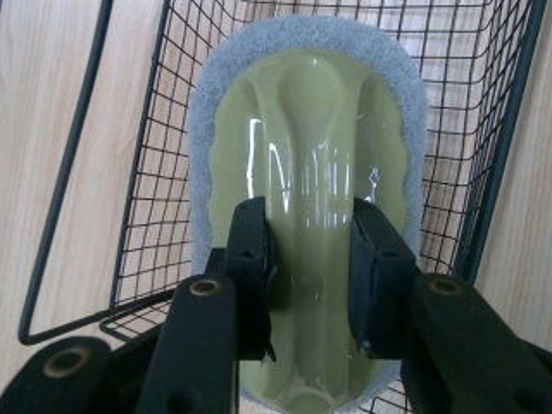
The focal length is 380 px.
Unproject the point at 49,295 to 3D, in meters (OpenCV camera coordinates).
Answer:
(-0.189, 0.074, 0.305)

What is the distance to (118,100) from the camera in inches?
11.00

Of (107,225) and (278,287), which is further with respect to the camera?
(107,225)

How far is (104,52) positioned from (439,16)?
236 millimetres

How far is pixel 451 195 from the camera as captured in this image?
19.4 centimetres

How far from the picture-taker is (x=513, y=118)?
113 millimetres

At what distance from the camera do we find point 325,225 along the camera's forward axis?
0.288 feet

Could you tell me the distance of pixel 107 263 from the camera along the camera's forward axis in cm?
28.1

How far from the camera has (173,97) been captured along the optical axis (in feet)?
0.853

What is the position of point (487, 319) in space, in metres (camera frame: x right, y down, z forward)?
(0.035, 0.019, 0.062)

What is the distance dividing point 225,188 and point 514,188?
0.152 meters

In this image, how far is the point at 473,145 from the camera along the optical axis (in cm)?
19.1

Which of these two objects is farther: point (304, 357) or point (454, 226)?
point (454, 226)

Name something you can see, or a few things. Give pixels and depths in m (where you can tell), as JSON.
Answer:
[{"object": "black wire basket", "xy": [459, 130]}, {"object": "yellow-green scrubber", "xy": [314, 173], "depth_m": 0.088}]

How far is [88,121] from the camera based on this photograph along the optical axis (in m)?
0.291

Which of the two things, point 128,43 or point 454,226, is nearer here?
point 454,226

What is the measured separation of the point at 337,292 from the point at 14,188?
34.1 centimetres

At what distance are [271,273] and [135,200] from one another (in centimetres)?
20.2
